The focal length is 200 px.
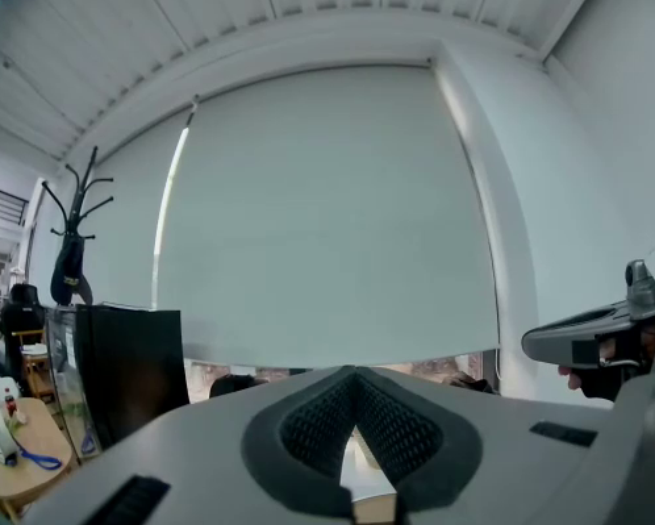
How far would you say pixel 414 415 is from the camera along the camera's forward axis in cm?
5.9

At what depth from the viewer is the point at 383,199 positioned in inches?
32.68

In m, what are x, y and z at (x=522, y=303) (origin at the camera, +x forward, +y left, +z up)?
(0.555, -0.762, -0.158)

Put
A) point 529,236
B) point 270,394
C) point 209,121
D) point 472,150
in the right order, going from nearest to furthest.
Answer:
point 270,394
point 529,236
point 472,150
point 209,121

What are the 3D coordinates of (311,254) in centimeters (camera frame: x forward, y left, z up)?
(82.8, 6.9, 3.3)

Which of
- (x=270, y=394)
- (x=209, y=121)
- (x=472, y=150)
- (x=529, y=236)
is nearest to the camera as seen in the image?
(x=270, y=394)

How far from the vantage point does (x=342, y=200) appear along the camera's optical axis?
855mm

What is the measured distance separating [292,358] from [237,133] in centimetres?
125.5

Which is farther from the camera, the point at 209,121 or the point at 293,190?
the point at 209,121

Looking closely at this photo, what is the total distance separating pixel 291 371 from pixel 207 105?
1836 mm

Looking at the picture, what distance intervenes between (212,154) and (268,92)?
1.854ft

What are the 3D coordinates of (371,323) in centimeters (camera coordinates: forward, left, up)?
(74.1, -17.0, -23.8)

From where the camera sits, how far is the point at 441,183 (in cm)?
80.8

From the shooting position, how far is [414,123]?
89.3 cm

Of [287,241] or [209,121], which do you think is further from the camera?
[209,121]

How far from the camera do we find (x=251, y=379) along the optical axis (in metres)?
0.757

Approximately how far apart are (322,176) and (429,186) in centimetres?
49.8

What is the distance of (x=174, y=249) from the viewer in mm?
949

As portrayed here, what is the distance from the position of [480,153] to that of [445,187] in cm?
28.5

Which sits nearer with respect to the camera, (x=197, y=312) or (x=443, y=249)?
(x=443, y=249)

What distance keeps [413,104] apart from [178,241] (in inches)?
59.90

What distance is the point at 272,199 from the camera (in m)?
0.907

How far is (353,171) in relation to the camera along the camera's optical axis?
877 mm
